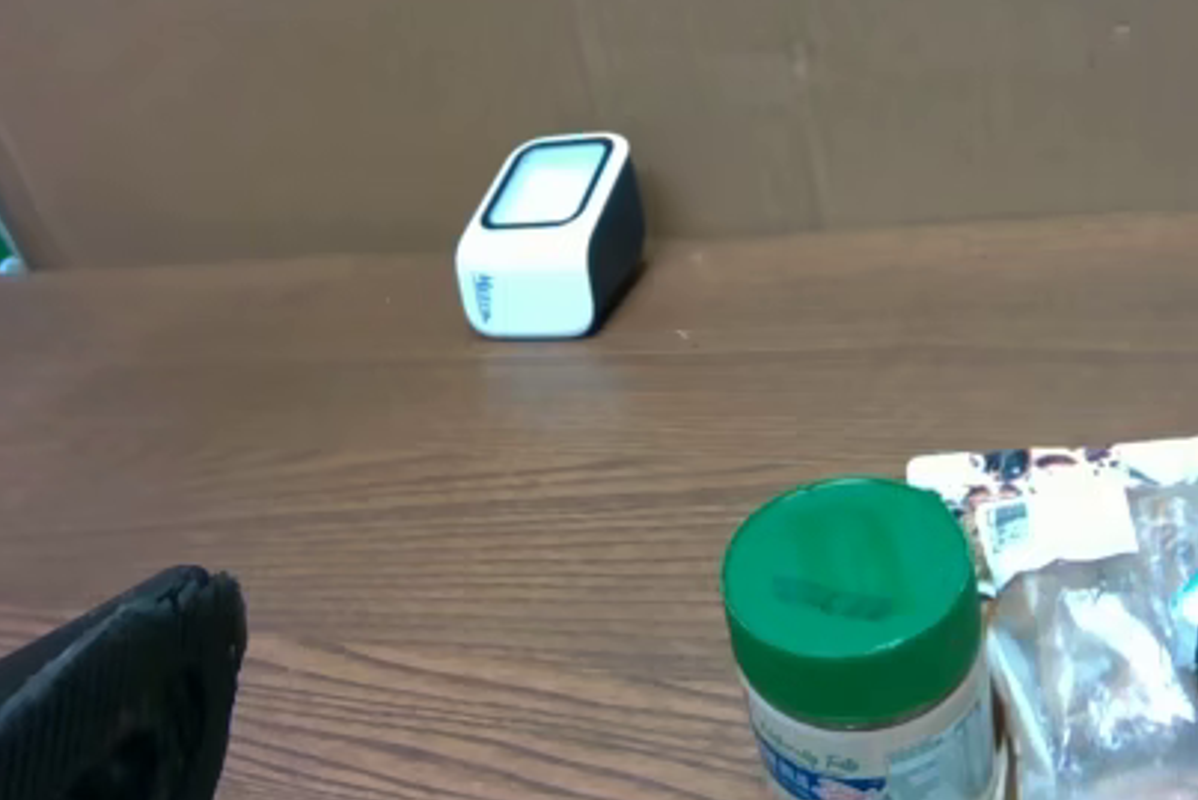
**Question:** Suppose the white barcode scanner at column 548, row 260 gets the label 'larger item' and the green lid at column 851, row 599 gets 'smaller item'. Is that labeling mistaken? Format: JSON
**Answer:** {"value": "no"}

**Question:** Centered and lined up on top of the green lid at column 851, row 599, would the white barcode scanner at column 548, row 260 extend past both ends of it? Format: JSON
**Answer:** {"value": "yes"}

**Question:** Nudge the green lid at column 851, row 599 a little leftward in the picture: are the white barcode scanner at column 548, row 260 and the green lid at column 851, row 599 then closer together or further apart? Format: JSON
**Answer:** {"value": "closer together"}

